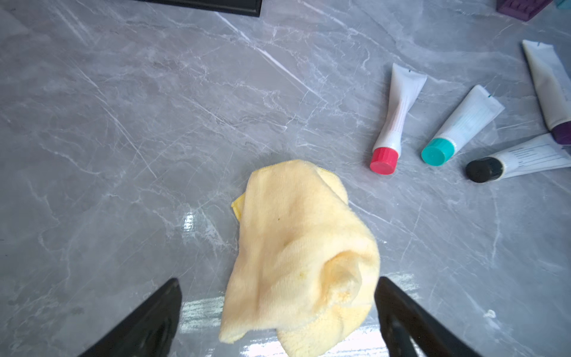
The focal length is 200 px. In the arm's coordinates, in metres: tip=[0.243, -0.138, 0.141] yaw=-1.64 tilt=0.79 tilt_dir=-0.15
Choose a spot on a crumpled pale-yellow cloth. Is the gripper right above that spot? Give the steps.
Crumpled pale-yellow cloth: pixel (296, 247)
Going straight down, the gripper lands at: (273, 269)
Offset right in the picture ≈ 0.020 m
Offset up in the picture ≈ 0.016 m
Picture right, in the arm's axes = (cos(yaw), sin(yaw)) = (cos(-1.64), sin(-1.64)) = (-0.069, -0.998)
Picture up, in the arm's axes = (-sin(yaw), cos(yaw)) = (0.998, -0.069)
Move = offset right × picture right + offset up × picture up = 0.020 × (-0.069, -0.998) + 0.016 × (0.998, -0.069) = (0.015, -0.021) m
Target = tip + move = (0.243, -0.138) + (0.015, -0.021) = (0.258, -0.159) m
Length of the move = √(0.015² + (-0.021)²) = 0.026 m
Lined up (within 0.02 m)? 0.026 ≥ 0.02, so no
